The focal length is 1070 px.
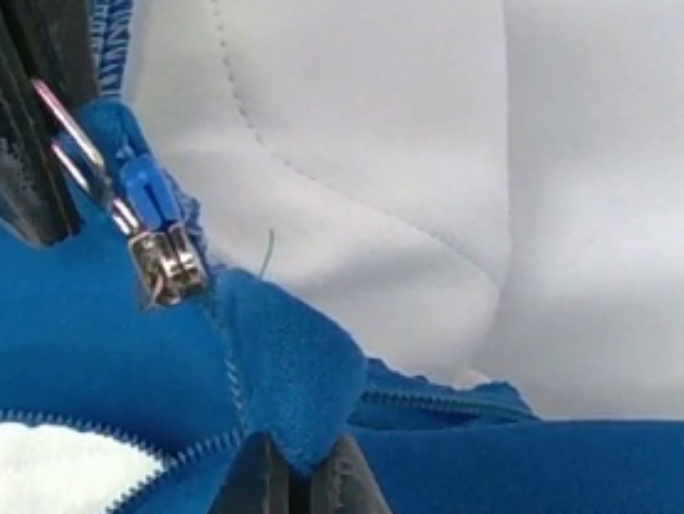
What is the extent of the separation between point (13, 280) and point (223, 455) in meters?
0.078

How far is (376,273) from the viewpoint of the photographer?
0.218 m

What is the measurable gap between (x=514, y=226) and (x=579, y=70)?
52 mm

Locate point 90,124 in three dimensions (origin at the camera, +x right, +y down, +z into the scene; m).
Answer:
(-0.036, -0.018, 0.151)

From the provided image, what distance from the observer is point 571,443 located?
209 millimetres

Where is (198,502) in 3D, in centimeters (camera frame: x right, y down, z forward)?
(-3.4, 5.9, 25.1)

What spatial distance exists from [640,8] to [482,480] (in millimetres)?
181

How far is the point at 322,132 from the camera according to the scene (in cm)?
21.5

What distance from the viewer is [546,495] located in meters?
0.206

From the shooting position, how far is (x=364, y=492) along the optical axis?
0.116 m

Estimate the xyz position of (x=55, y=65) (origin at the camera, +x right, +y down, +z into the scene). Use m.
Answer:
(-0.039, -0.026, 0.145)

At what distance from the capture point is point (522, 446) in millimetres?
206

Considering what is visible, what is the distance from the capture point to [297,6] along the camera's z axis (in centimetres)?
21.4

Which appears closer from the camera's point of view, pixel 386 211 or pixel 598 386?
pixel 386 211

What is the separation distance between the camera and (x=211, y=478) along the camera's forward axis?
0.252 metres

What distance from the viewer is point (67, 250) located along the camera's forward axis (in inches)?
11.24

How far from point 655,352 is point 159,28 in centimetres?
17.0

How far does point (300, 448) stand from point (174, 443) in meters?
0.153

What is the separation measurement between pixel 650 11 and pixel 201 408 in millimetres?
178
